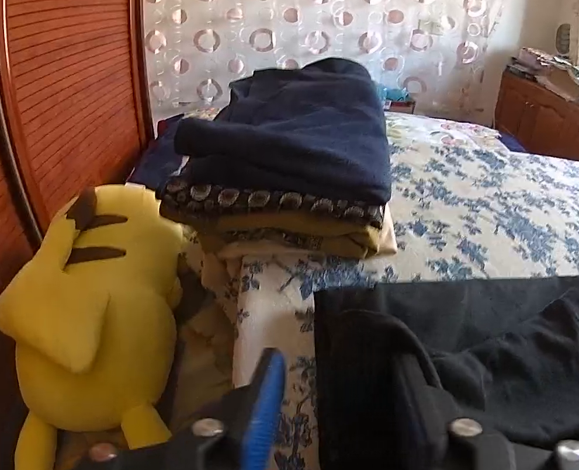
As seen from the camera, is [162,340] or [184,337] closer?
[162,340]

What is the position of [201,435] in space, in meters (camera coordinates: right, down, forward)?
(-0.021, 0.043, 0.068)

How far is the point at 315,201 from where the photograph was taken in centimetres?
26.1

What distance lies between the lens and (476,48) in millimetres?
1821

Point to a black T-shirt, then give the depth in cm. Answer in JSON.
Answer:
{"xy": [548, 364], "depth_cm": 16.2}

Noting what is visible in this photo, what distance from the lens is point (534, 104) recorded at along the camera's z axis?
5.509 ft

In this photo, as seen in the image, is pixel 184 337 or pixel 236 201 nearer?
pixel 236 201

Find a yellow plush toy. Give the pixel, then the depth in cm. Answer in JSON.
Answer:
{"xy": [92, 300], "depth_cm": 34.1}

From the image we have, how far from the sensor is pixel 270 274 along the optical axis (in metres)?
0.28

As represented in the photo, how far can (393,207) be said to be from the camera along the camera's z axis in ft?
1.18

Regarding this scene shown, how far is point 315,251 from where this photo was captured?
0.30m

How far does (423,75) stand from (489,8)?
2.193 feet

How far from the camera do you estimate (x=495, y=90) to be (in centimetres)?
199.9

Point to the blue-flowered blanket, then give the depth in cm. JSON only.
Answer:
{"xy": [488, 213], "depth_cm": 35.6}

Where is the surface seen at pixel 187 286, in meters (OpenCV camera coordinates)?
(-0.160, 0.078, 0.542)

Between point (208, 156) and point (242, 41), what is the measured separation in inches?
75.93

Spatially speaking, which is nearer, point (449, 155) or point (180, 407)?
point (180, 407)

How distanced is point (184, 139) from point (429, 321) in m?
0.22

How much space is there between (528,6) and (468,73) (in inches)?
28.46

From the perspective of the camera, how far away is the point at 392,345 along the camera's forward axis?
0.357 feet
